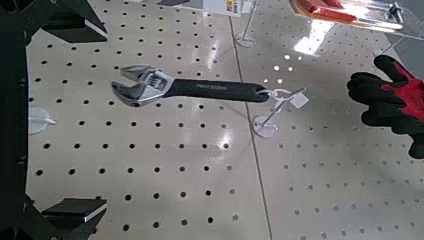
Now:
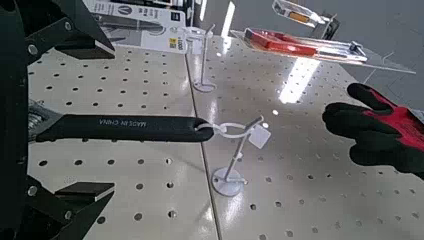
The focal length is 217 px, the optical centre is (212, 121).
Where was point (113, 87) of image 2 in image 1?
[170, 39]
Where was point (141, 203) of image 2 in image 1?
[204, 137]
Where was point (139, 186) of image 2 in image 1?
[202, 125]
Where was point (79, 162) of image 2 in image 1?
[158, 105]
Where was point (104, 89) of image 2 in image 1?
[163, 41]
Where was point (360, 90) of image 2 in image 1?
[385, 62]
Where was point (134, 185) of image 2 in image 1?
[198, 124]
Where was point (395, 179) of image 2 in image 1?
[392, 135]
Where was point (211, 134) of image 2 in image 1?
[267, 97]
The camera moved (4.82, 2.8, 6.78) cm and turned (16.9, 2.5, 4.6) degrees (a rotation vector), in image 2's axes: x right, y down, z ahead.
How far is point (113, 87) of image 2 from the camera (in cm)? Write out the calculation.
Match in image 1: (170, 39)
Lens distortion: small
Corrected for the turn = (170, 39) rotated by (-16.9, -2.5, -4.6) degrees = (159, 110)
Parallax in x = 159 − 113 = 46 px
Pixels from centre = 159 − 212 = -53 px
Depth = (focal length × move right − pixels from centre × move ahead) / parallax = (217 × 4.82 − (-53) × 6.78) / 46 = (1045.94 − (-359.34)) / 46 = 1405.28 / 46 = 30.5 cm
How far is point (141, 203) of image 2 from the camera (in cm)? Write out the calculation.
Match in image 1: (204, 137)
Lens distortion: small
Corrected for the turn = (204, 137) rotated by (-16.9, -2.5, -4.6) degrees = (198, 206)
Parallax in x = 198 − 141 = 57 px
Pixels from centre = 198 − 212 = -14 px
Depth = (focal length × move right − pixels from centre × move ahead) / parallax = (217 × 4.82 − (-14) × 6.78) / 57 = (1045.94 − (-94.92)) / 57 = 1140.86 / 57 = 20.0 cm
